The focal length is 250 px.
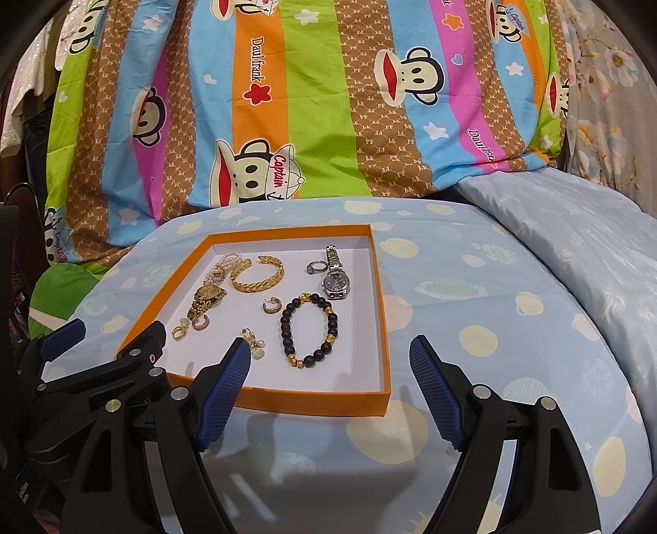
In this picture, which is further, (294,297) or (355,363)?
(294,297)

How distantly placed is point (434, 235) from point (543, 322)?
0.187 m

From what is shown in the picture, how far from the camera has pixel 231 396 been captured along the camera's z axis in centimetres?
8.7

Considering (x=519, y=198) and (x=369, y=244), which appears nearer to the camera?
(x=369, y=244)

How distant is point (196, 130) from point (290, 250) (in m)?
0.476

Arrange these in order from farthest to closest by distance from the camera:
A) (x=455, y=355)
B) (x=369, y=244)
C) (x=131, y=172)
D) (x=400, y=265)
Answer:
1. (x=131, y=172)
2. (x=369, y=244)
3. (x=400, y=265)
4. (x=455, y=355)

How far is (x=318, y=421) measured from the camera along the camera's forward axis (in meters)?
0.140

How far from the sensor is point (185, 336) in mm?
201

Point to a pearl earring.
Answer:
(255, 343)

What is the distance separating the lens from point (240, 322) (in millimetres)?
215

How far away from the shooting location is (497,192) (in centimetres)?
37.4

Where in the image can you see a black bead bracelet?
(309, 333)

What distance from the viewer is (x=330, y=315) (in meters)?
0.206

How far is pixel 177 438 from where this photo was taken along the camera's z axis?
50 mm

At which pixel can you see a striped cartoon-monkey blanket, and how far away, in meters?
(329, 103), 0.494 meters

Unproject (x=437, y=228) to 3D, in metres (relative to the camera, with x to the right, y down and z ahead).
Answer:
(0.155, -0.070, 0.342)

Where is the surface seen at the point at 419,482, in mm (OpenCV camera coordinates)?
(50, 114, 100)

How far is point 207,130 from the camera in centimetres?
47.2

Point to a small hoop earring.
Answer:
[272,306]

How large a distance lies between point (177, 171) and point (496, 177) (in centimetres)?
76.5

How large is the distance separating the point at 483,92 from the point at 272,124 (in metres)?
0.610
